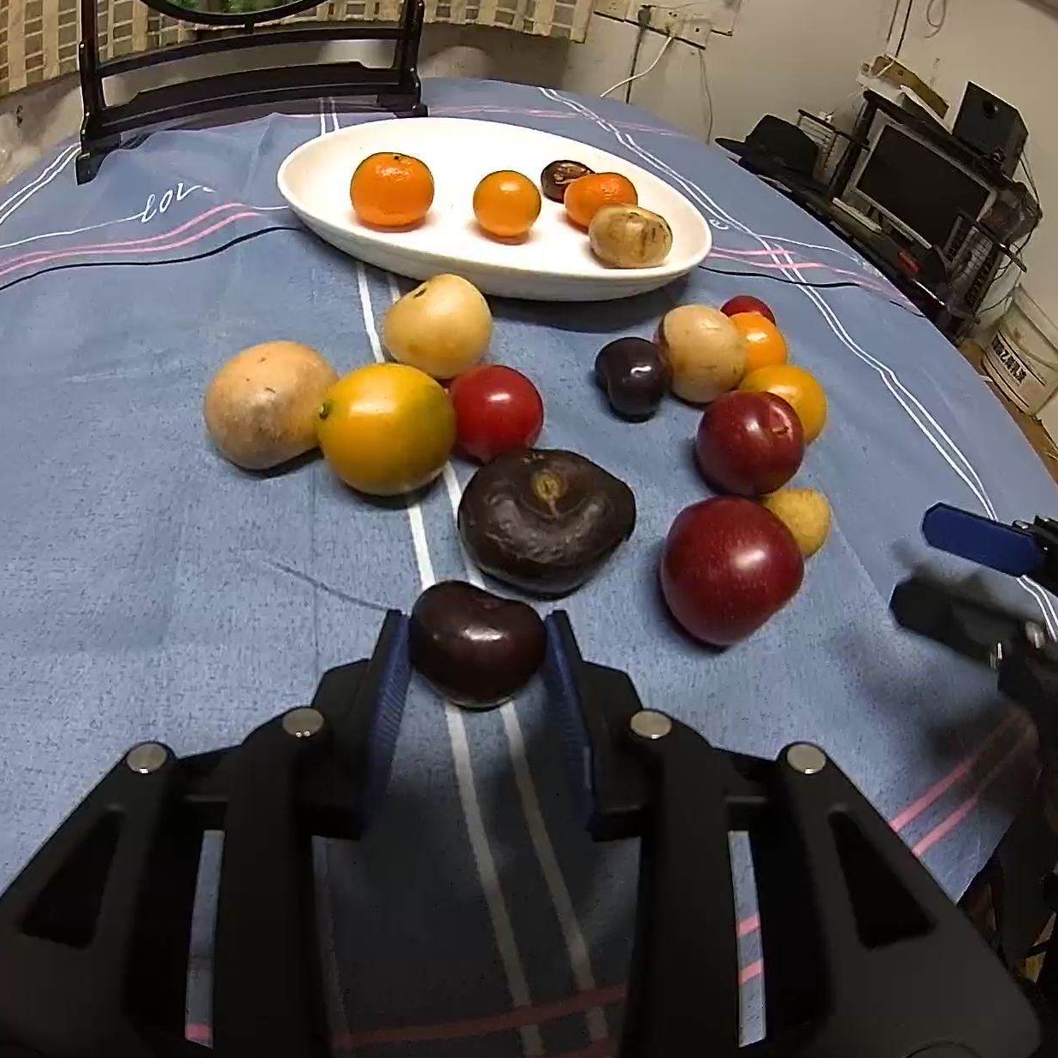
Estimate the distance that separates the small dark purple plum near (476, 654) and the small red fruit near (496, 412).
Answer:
7.5 cm
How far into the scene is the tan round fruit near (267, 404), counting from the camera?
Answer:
14.1 cm
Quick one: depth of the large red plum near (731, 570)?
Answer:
12.0 cm
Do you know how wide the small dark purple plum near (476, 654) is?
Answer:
3.0 cm
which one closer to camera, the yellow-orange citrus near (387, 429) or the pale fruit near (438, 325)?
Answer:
the yellow-orange citrus
